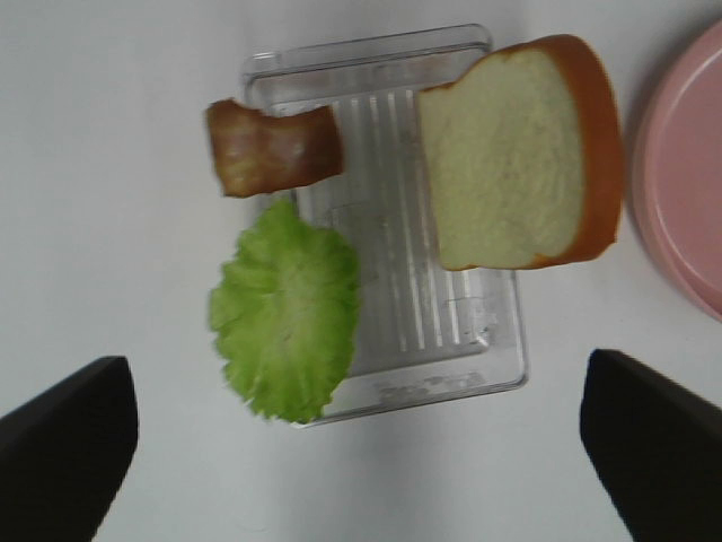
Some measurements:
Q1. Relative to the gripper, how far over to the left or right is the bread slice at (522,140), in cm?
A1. Maybe 7.2 cm to the right.

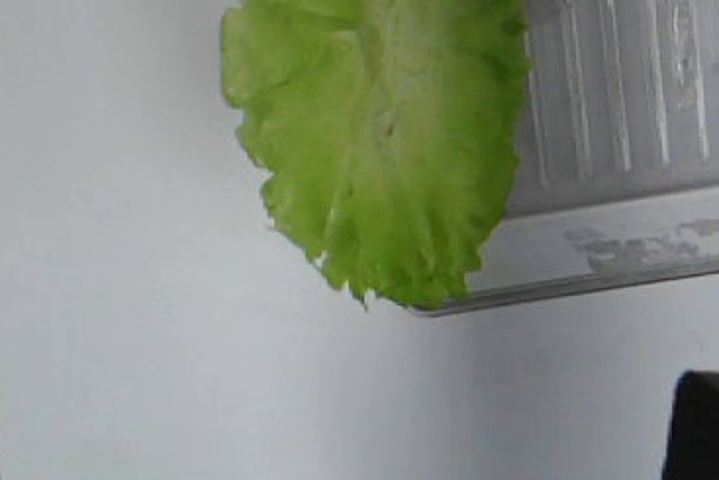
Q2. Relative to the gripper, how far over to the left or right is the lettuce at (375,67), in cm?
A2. Maybe 1.2 cm to the right.

